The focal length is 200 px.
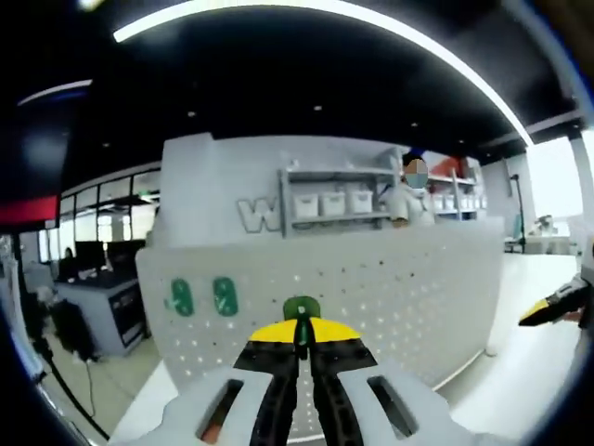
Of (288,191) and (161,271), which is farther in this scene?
(288,191)

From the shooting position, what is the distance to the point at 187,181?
2256mm

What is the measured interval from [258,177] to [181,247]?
2.562 meters

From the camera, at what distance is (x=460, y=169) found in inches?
132.88

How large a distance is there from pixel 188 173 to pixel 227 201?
26.70 inches

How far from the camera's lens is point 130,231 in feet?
8.398

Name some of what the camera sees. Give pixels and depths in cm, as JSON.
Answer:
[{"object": "white perforated mounting plate", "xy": [390, 288], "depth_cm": 22.1}, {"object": "small green hook assembly", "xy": [301, 309], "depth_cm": 11.8}]

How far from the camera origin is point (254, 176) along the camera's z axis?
8.538 feet

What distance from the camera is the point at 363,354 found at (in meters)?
0.063

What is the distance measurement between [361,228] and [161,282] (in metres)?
2.569

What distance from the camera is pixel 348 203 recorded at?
87.30 inches

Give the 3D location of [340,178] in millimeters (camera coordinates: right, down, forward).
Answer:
(548, -655, 2597)

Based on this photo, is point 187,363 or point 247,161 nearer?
point 187,363

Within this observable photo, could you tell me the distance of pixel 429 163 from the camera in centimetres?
318.6

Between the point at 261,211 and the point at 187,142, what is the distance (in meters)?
1.475

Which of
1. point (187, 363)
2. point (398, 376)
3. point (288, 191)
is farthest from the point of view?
point (288, 191)

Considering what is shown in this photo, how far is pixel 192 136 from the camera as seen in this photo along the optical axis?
229.2 cm

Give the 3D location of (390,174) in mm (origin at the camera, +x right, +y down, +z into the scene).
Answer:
(1239, -723, 2442)
